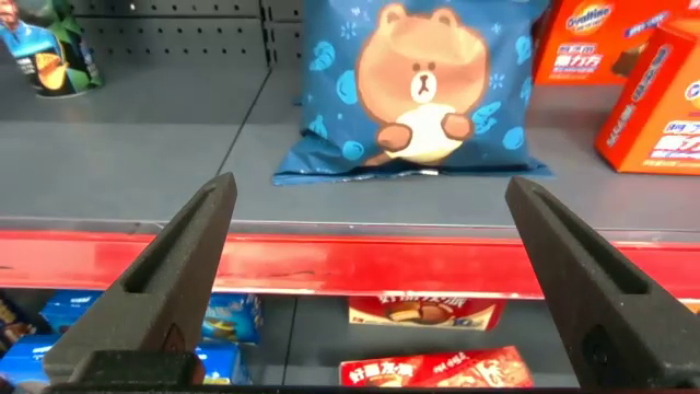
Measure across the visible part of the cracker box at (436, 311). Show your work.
Actual span ≈ 23.5 cm
Opposite edges: (348, 307), (499, 315)
Span in the image = √((499 - 348)² + (315 - 307)²) = 151 px
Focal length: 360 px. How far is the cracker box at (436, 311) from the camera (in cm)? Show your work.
Distance = focal length · actual span / span in the image = 360 · 23.5 / 151 = 56.0 cm
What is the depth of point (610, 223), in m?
0.22
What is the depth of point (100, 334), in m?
0.07
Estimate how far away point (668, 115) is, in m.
0.23
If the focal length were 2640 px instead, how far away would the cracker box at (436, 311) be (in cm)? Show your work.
Distance = focal length · actual span / span in the image = 2640 · 23.5 / 151 = 410.9 cm
